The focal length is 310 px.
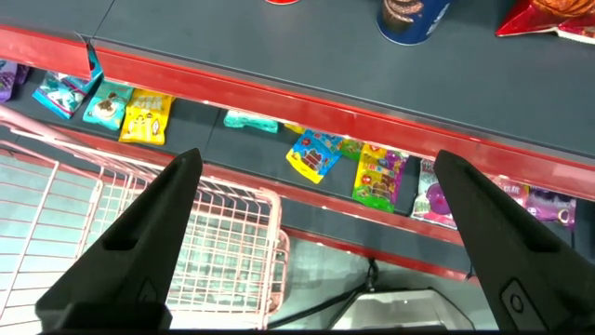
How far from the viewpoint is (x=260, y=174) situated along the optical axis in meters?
0.718

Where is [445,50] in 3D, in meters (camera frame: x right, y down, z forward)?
(0.168, -0.138, 0.347)

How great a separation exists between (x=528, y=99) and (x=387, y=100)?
0.154 meters

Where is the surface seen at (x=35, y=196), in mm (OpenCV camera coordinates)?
(-1064, 100, 1229)

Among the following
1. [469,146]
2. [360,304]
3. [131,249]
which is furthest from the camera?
[360,304]

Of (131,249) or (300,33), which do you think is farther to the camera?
(300,33)

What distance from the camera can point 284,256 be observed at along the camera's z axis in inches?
41.04

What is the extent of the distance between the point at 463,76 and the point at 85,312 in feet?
1.243

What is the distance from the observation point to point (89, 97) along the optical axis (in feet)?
2.585

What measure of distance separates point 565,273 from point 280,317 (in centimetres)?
112.1

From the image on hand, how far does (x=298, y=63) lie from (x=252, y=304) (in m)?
0.951

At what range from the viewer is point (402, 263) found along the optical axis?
1043 millimetres

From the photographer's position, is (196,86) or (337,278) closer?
(196,86)

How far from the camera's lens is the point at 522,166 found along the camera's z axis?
1.063ft

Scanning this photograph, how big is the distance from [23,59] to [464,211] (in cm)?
48.9

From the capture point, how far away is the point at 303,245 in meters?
1.107

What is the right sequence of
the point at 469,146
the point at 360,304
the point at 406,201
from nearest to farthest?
the point at 469,146
the point at 406,201
the point at 360,304

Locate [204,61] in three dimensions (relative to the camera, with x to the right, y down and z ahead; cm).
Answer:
(-10.2, -12.1, 33.5)

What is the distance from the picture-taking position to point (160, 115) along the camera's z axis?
2.463 ft

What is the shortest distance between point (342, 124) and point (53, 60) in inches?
13.74

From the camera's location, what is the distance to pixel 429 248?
1022mm

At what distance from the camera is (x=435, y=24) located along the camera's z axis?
328mm
